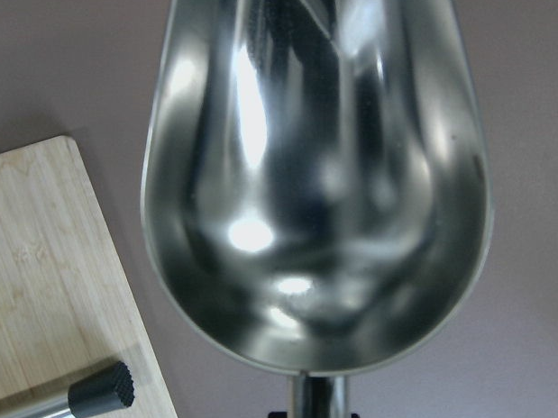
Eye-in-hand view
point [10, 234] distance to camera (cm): 28.8
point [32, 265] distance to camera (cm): 29.1
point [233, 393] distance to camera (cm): 33.3
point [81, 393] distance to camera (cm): 27.8
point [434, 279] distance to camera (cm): 19.5
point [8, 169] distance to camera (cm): 28.5
